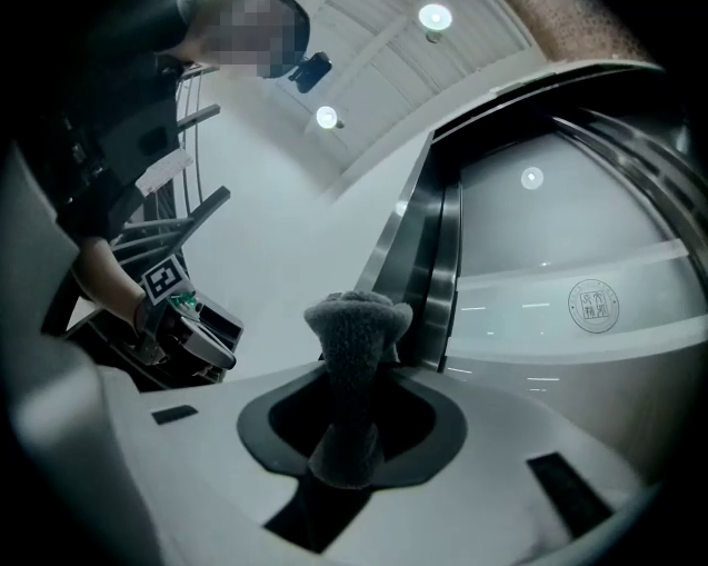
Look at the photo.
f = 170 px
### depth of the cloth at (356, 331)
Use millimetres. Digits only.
82

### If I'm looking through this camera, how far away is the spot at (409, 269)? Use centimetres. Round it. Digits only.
47

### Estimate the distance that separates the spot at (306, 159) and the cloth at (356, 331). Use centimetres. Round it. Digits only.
491

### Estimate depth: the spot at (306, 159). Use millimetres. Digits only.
3606

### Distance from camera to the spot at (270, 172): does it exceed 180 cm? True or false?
true

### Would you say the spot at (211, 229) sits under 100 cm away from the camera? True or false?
false

